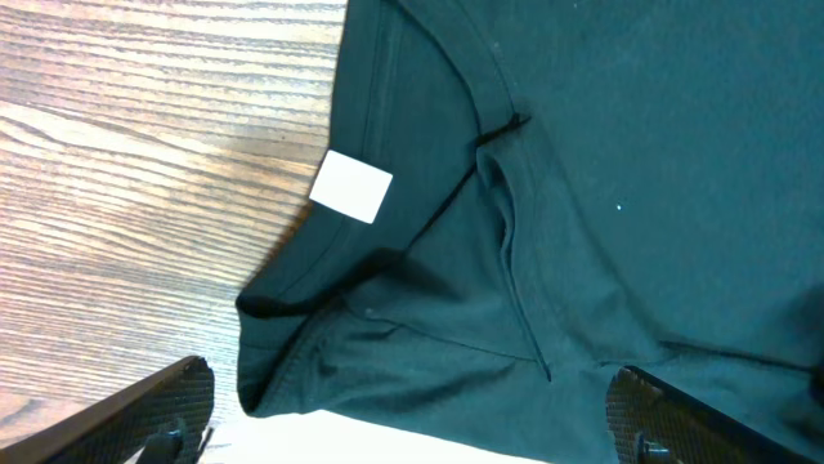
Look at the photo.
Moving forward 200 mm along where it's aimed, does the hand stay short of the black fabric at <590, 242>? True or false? False.
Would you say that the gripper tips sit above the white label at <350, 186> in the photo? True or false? False.
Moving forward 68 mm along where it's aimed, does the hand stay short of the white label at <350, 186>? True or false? True.
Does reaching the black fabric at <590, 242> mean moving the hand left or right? Right.
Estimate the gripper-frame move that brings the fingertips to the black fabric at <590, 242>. Right 101 mm, down 38 mm, forward 141 mm.
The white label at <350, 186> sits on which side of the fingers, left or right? Left.
